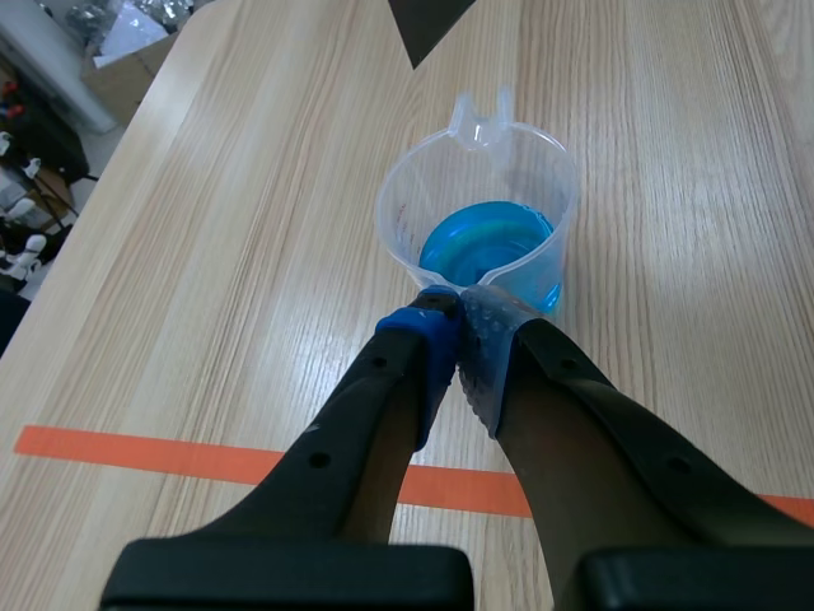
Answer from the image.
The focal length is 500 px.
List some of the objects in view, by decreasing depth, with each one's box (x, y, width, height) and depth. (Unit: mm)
- cardboard box: [81, 33, 97, 93]; 1843 mm
- orange tape strip: [14, 425, 800, 102]; 248 mm

